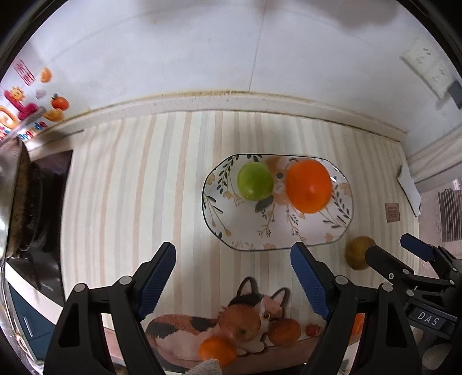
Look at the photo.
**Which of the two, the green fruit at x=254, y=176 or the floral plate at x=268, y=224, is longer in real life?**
the floral plate

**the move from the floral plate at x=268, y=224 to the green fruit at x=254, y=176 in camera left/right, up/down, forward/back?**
left: 2.9 cm; up: 7.5 cm; back: 3.5 cm

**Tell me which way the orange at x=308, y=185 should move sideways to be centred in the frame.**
left

